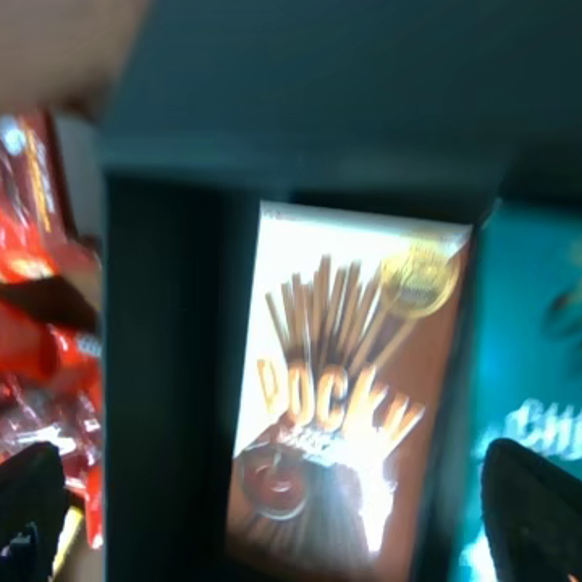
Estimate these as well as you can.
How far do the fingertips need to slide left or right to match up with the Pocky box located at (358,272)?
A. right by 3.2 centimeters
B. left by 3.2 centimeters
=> A
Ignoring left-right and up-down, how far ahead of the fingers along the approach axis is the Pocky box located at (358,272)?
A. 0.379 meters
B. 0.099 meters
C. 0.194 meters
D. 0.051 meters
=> B
